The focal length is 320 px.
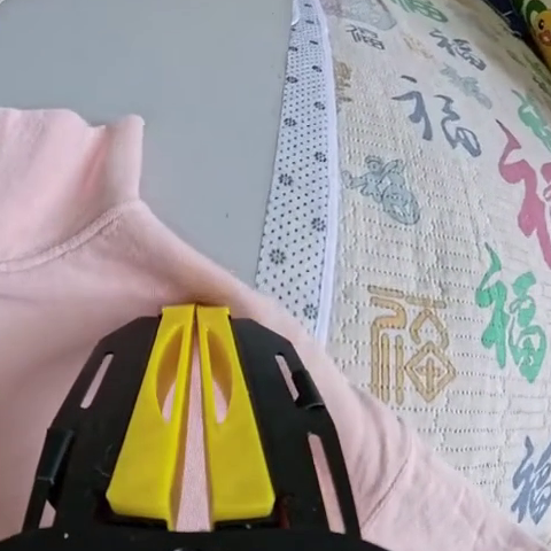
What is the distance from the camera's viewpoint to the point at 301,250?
0.217 m

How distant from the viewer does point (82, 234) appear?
0.160 meters

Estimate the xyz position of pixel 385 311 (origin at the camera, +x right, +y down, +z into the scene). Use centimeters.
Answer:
(7.6, 2.3, 22.1)

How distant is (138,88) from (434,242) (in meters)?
0.276

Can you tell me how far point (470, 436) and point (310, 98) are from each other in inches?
11.91

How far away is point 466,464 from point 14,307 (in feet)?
1.045

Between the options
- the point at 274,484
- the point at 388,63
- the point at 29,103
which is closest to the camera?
the point at 274,484

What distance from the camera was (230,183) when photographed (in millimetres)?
223

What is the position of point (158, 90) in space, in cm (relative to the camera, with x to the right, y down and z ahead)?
(-9.1, -16.3, 24.6)

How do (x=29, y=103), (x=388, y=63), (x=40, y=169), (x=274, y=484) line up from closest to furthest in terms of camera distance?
1. (x=274, y=484)
2. (x=40, y=169)
3. (x=29, y=103)
4. (x=388, y=63)

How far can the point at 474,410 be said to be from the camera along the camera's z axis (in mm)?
211

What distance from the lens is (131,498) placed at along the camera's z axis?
0.050 metres

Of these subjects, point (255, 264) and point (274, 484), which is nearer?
point (274, 484)

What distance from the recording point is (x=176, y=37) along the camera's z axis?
283mm

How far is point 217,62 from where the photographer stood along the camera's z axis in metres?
0.275

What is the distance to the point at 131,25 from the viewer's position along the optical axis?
0.929ft

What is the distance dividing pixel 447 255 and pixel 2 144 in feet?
1.111

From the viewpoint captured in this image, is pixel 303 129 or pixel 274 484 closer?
pixel 274 484

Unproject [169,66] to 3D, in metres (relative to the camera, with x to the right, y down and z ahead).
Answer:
(-0.087, -0.199, 0.262)

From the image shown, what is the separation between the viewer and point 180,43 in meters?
0.280

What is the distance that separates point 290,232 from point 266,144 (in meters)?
0.078

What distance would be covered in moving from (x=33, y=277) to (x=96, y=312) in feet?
0.147

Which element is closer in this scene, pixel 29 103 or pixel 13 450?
pixel 13 450
